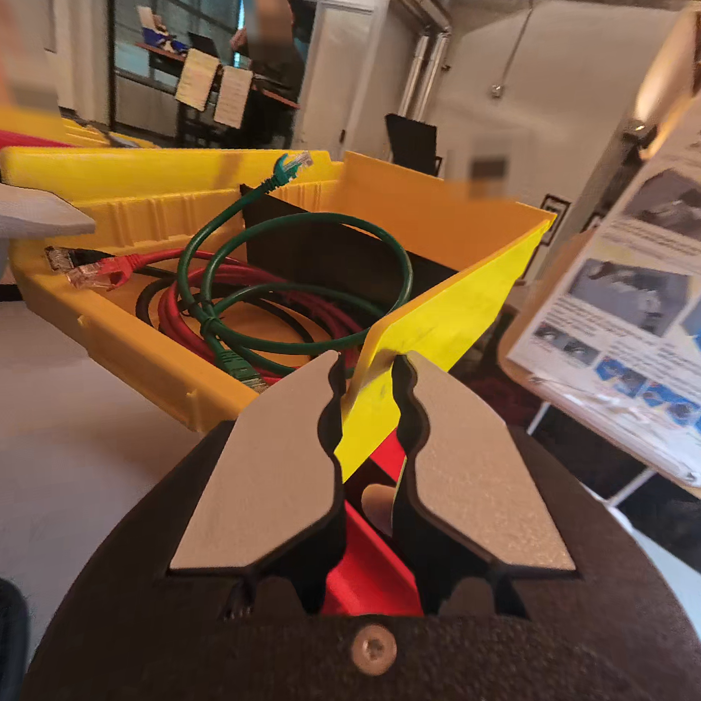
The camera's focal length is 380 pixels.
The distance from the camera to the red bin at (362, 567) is 341 millimeters.
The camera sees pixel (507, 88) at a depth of 4358 millimeters.
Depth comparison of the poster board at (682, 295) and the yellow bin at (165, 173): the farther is the poster board.
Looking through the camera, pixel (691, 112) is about 487 millimeters away.
